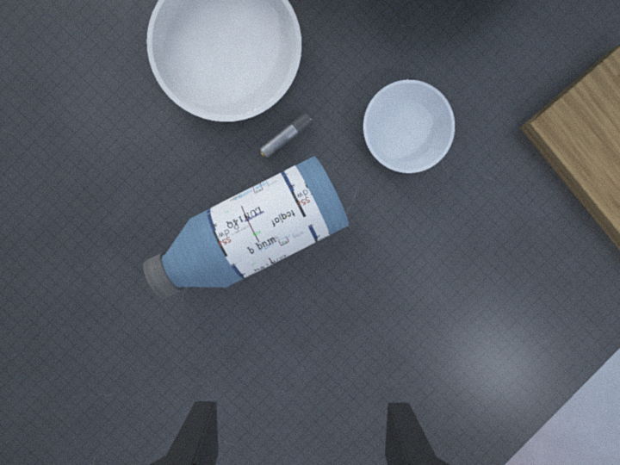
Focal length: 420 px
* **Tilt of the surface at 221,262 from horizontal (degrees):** 20
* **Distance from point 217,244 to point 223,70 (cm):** 14
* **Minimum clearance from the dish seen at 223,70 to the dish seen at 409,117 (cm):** 6
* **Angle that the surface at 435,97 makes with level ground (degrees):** 63
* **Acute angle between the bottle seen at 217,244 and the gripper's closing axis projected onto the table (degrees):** 27
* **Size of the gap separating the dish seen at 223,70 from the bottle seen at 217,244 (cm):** 5
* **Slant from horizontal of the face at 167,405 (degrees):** 0
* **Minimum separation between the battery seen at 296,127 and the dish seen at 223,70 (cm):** 2
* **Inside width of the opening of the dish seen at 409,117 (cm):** 6
